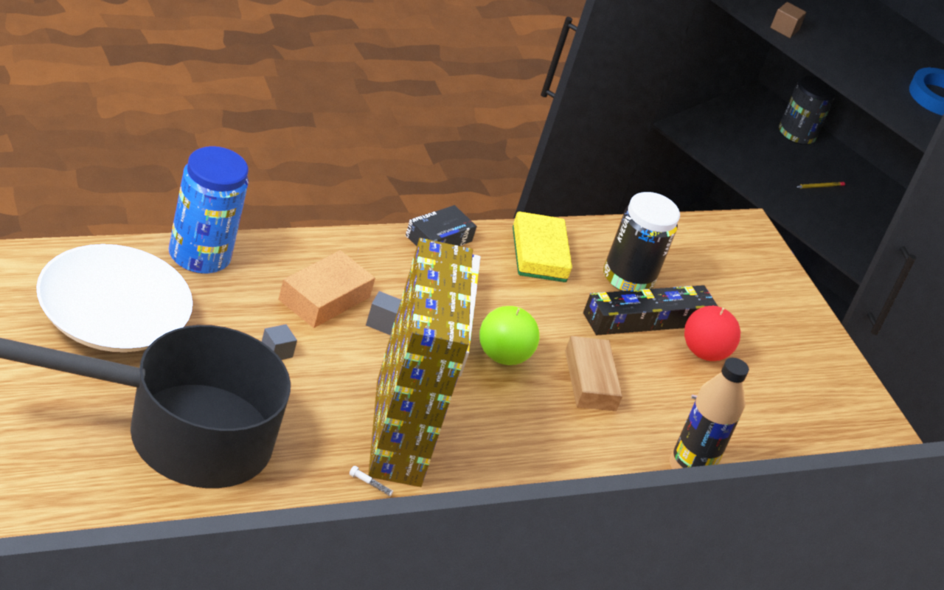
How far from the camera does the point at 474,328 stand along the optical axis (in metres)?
2.557

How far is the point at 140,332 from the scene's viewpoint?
239.3cm

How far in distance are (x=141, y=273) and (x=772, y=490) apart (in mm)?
847

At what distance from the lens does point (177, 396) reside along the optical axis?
2.326 meters

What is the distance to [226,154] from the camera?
2.457 m

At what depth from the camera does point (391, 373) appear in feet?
7.524

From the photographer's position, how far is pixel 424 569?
1936 mm

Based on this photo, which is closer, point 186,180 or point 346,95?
point 186,180

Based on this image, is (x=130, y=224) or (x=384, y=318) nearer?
(x=384, y=318)

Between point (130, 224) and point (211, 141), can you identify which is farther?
point (211, 141)

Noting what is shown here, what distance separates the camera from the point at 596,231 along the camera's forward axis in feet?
9.121

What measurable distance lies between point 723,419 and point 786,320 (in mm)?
401

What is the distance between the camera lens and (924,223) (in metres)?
2.891

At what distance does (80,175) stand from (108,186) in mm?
57

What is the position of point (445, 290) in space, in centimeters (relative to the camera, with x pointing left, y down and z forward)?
(2.9, -0.5, 223.3)

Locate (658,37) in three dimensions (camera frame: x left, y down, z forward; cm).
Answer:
(-31.9, -44.1, 342.2)

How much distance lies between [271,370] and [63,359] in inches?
9.75
